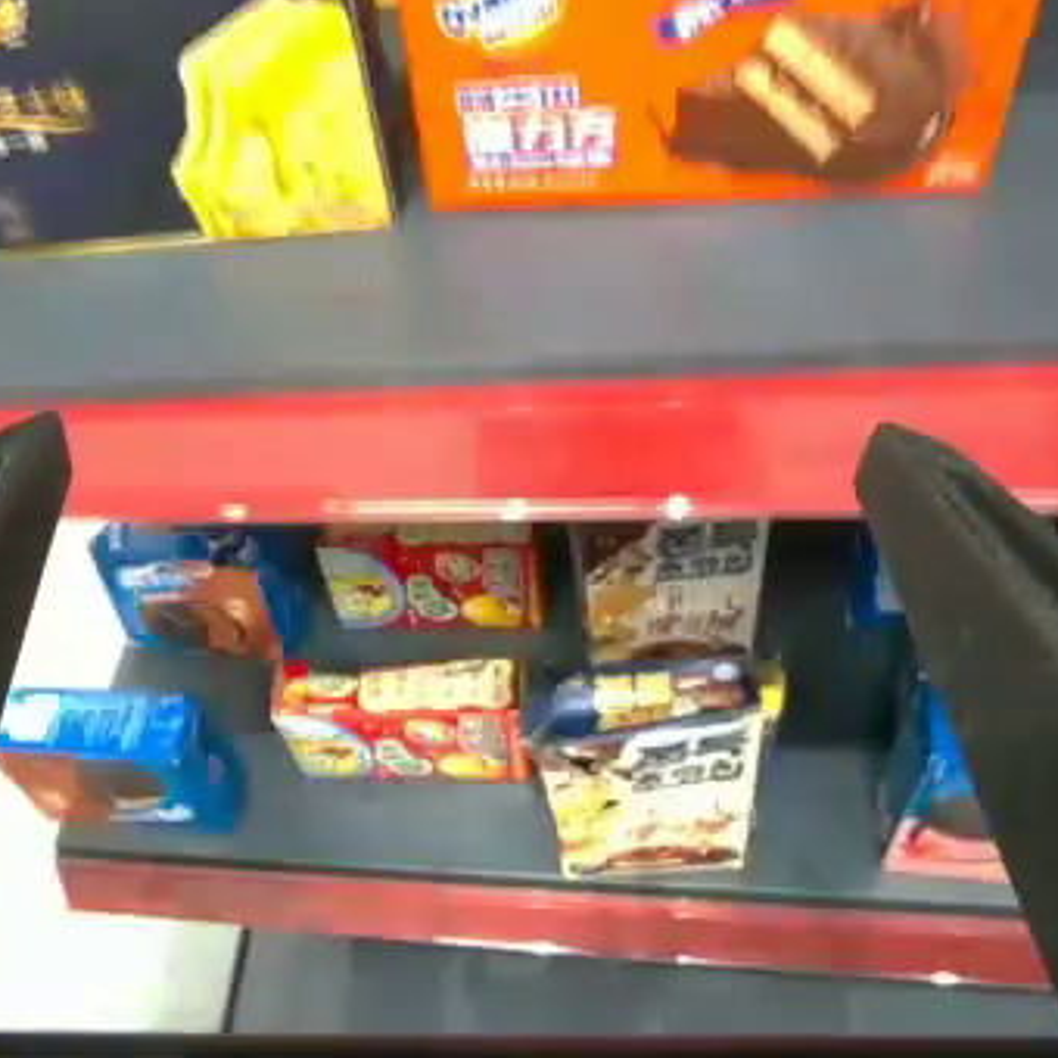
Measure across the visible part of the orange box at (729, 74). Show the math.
Actual size ≈ 17.2 cm
Endpoints: (409, 74), (1019, 74)
Apparent size = 1019 - 409 = 610 px
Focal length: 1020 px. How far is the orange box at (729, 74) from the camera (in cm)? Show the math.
Distance from the camera = focal length · actual size / apparent size = 1020 · 17.2 / 610 = 28.8 cm
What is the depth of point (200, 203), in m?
0.341
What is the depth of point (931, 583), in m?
0.110
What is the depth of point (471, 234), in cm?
32.9
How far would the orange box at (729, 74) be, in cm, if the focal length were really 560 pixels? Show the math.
Distance from the camera = focal length · actual size / apparent size = 560 · 17.2 / 610 = 15.8 cm
